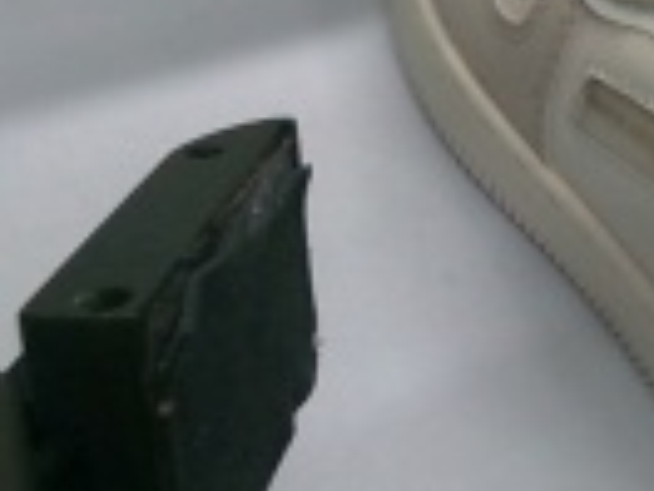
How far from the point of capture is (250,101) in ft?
0.690

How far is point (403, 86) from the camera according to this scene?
0.216 meters

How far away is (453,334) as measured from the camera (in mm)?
189

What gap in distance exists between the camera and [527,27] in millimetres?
184

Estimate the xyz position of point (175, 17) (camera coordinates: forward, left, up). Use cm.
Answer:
(22.0, 2.8, 4.5)

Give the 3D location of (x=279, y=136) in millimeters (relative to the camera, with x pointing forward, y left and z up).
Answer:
(103, 4, 10)

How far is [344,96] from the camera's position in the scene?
214 mm

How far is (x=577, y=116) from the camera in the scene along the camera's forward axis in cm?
17.6

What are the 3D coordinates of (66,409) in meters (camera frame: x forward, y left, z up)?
(0.078, 0.017, -0.011)

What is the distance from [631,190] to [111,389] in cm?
11.4

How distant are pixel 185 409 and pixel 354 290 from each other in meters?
0.113

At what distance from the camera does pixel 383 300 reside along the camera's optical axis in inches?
7.53

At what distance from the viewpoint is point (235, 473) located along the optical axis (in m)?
0.088

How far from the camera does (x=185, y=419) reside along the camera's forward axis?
0.261 feet

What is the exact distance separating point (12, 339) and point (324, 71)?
0.250 ft
